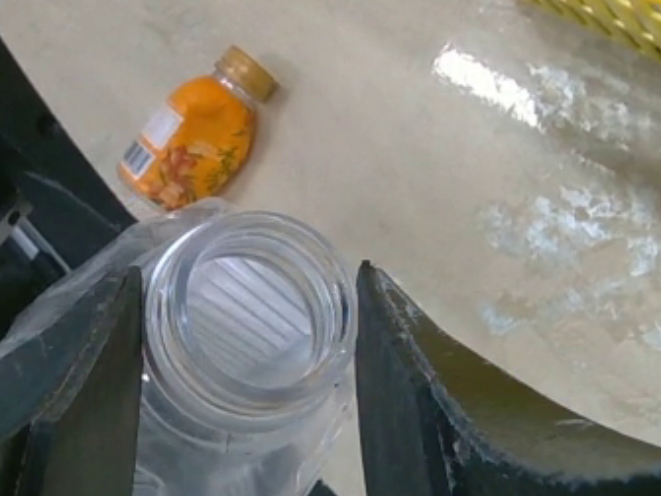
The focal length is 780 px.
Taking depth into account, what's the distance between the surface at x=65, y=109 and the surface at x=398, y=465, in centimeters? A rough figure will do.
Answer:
60 centimeters.
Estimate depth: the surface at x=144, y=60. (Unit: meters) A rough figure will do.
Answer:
0.59 meters.
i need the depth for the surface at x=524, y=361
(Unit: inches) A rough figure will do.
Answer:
17 inches.
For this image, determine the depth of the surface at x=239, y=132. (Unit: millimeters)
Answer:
507 millimeters.
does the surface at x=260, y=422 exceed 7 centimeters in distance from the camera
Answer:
Yep.
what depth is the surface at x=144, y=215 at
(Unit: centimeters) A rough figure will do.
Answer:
57 centimeters.
